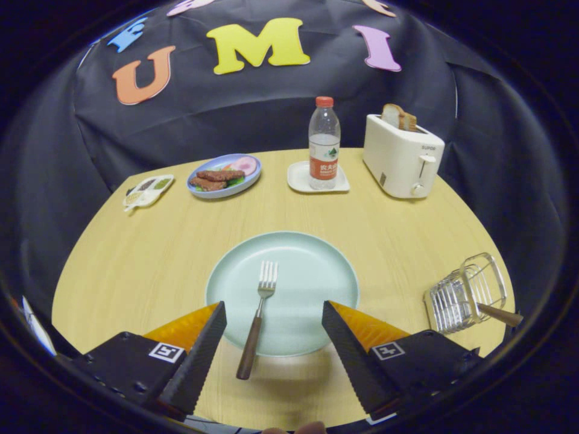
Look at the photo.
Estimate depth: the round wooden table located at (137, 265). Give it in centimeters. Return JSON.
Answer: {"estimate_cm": 28.7}
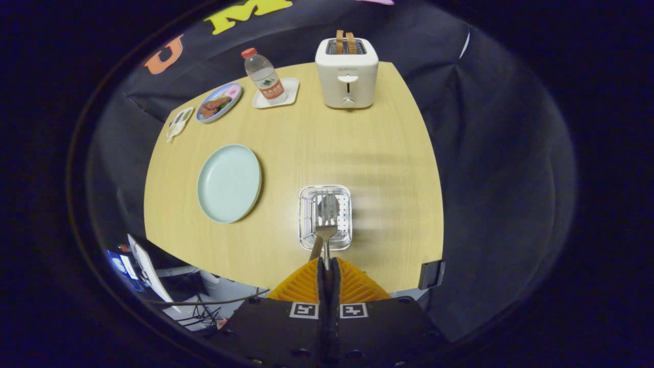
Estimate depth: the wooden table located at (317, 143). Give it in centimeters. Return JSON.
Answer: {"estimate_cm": 36.1}
